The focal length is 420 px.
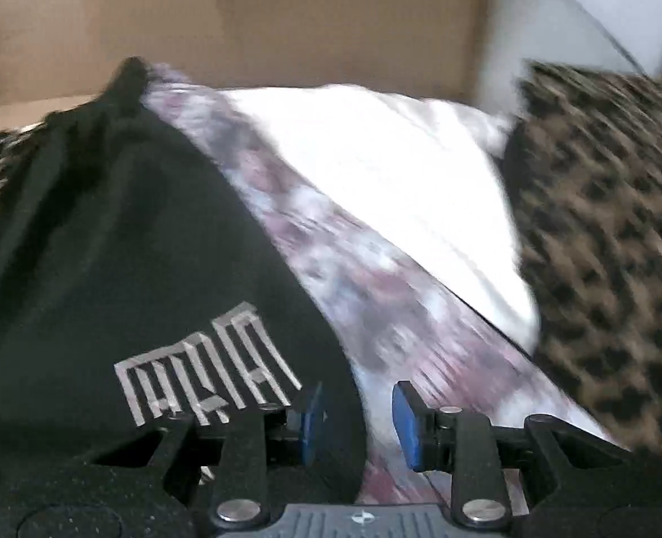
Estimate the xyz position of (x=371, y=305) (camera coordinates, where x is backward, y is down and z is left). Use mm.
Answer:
(-217, 19, -21)

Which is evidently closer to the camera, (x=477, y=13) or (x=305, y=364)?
(x=305, y=364)

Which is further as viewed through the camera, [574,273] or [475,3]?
[475,3]

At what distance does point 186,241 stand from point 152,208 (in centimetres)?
4.4

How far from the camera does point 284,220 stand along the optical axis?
0.26 metres

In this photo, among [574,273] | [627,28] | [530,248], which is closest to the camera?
[574,273]

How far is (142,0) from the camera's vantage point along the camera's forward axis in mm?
349

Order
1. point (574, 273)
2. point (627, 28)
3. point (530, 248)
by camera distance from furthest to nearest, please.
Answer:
point (627, 28) → point (530, 248) → point (574, 273)

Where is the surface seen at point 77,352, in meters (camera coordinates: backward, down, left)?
(-0.209, 0.046, 0.148)

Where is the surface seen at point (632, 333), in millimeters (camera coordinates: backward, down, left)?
(-167, 31, -148)

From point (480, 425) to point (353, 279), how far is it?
0.482ft

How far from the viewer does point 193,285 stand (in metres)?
0.23

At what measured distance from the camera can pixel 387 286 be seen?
0.22m

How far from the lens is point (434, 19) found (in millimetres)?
311

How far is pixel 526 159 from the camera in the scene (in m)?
0.23

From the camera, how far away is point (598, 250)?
0.569 ft

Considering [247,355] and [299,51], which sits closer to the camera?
[247,355]

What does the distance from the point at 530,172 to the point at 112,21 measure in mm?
459

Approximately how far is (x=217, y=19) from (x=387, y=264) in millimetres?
315

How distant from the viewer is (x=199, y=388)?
19.8 centimetres

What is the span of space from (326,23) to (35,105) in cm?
42.3

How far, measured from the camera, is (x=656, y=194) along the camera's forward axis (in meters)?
0.18

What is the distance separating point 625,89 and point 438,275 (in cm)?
24.0
